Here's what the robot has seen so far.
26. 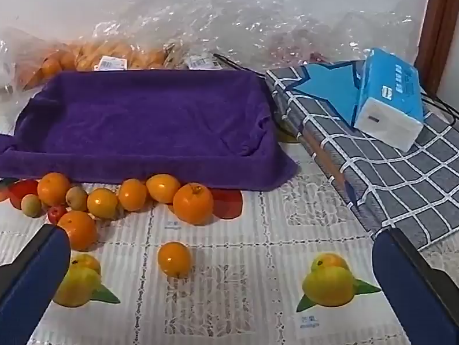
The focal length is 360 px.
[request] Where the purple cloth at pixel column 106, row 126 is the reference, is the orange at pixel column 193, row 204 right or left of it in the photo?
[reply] Right.
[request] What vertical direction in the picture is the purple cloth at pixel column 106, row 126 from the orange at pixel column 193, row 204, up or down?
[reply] Up.
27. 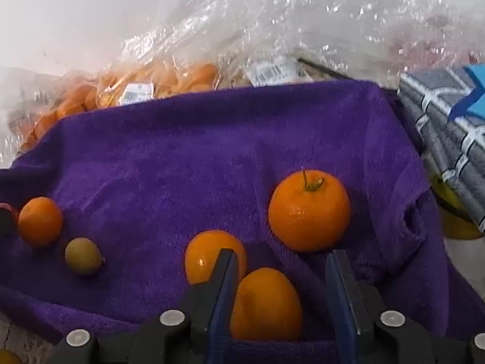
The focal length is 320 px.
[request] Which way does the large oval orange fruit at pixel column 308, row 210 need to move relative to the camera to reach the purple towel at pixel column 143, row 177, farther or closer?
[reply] Farther.
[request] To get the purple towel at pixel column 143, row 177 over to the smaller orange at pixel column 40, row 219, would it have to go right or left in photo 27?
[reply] Left.
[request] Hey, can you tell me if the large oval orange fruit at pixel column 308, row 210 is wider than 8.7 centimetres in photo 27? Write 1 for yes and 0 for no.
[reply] 0
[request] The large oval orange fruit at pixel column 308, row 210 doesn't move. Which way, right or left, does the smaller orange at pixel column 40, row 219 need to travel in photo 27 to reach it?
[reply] Right.
